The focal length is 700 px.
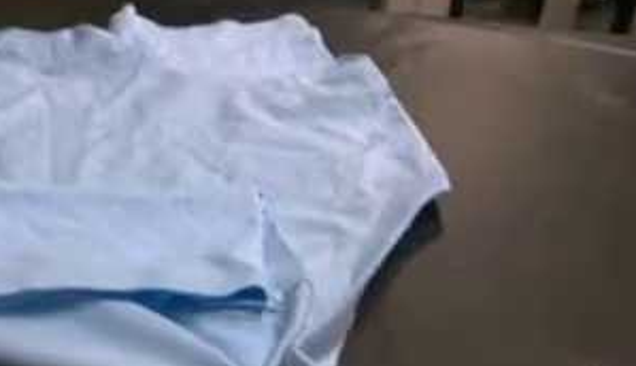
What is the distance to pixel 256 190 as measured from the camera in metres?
0.345

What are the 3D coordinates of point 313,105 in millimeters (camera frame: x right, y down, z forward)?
(-4, -47, 434)

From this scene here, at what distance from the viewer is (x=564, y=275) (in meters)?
0.327

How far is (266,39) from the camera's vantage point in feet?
1.692

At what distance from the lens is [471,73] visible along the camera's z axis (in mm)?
511

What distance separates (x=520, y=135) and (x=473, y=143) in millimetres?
35

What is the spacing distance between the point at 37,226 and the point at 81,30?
0.216 m

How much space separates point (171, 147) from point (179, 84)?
7.8cm

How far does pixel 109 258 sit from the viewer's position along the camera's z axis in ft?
0.935

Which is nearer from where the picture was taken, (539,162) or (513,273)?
(513,273)

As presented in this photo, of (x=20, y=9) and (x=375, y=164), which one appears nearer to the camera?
(x=375, y=164)

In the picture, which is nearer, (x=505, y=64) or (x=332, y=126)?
(x=332, y=126)

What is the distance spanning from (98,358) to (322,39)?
34.0 cm

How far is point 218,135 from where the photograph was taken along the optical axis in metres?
0.395

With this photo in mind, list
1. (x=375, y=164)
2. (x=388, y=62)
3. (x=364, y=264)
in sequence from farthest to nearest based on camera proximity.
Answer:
1. (x=388, y=62)
2. (x=375, y=164)
3. (x=364, y=264)

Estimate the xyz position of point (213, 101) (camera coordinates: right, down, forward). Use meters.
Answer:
(-0.065, -0.049, 0.427)

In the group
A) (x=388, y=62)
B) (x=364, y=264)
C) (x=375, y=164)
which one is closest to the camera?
(x=364, y=264)

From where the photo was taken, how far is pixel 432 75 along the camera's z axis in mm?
502

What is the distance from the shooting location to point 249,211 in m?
0.325

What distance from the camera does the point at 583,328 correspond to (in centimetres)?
29.7

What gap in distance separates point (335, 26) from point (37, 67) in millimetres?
233

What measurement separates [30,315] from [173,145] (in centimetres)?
14.7

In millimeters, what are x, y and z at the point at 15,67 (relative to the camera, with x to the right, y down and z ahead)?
(-196, -75, 439)
